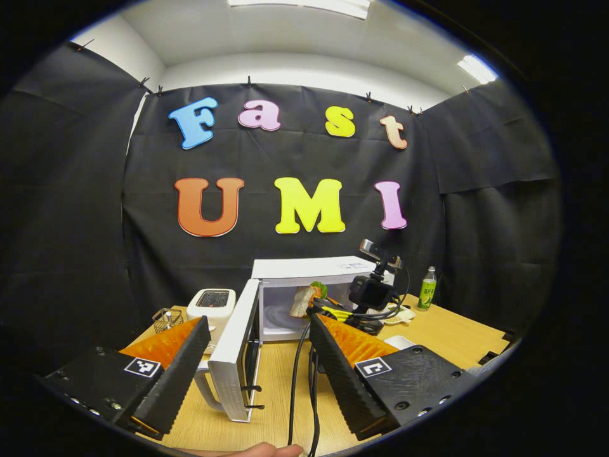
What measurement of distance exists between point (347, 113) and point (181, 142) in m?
0.913

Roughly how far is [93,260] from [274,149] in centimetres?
96.5

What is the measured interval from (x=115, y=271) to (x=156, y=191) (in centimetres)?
44.4

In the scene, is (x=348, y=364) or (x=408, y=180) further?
(x=408, y=180)

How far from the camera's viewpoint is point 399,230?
40.14 inches

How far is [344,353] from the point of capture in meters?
0.090

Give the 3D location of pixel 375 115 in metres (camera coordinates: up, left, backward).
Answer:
(0.789, -0.484, -1.036)

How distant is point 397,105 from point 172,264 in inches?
68.98

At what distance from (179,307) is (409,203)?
1.302m

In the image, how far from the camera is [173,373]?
0.055 meters

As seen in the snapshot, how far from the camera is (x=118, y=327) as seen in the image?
0.488 meters

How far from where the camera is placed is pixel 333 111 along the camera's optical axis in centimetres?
96.7

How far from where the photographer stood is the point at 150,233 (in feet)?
2.230

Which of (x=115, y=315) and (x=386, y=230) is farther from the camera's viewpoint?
(x=386, y=230)

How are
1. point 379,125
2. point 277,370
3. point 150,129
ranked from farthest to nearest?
point 379,125, point 150,129, point 277,370

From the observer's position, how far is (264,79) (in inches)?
34.46

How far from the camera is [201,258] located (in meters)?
0.759

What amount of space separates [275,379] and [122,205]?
3.157 feet

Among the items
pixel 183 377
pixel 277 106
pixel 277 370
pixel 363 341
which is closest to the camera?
pixel 183 377

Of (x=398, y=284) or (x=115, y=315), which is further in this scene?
(x=398, y=284)

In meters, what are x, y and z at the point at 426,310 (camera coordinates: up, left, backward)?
(-0.363, -0.518, -0.655)

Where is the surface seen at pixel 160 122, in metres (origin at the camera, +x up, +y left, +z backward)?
(0.624, 0.678, -0.690)

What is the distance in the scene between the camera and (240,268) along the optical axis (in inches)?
31.98
